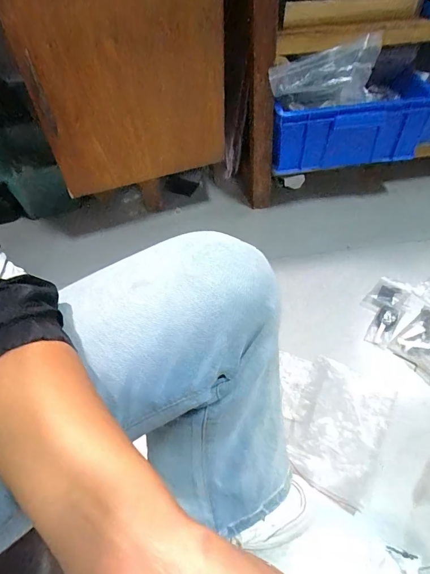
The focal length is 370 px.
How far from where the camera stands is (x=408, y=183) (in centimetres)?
102.8

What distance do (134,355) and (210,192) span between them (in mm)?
845

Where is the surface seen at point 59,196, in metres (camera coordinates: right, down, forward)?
(-0.342, -0.199, 0.815)

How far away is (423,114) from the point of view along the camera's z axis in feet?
2.707

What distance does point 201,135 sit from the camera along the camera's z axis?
2.633 feet

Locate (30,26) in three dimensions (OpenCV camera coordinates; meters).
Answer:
(-0.280, -0.395, 0.561)

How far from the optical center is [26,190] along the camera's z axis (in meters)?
0.823

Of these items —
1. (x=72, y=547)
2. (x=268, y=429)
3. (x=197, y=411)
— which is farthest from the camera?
(x=268, y=429)

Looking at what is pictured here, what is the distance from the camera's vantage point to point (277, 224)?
1038mm

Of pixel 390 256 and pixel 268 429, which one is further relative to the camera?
pixel 390 256

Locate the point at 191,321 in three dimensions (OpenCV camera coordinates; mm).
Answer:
(-16, 23, 250)

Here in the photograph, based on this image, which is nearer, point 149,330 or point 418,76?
point 149,330

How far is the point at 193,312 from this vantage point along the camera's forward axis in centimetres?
25.1

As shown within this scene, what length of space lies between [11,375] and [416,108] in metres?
0.922

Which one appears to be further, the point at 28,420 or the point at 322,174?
the point at 322,174

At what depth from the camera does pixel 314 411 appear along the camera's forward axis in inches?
24.43

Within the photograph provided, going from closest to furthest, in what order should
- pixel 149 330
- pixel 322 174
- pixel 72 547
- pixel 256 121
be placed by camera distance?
pixel 72 547 → pixel 149 330 → pixel 256 121 → pixel 322 174

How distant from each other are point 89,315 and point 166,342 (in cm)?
6.3

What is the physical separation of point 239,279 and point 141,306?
0.232 feet

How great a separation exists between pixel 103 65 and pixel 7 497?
619mm

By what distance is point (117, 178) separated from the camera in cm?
81.2

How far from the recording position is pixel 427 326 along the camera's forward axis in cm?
72.3

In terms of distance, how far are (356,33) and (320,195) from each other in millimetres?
404
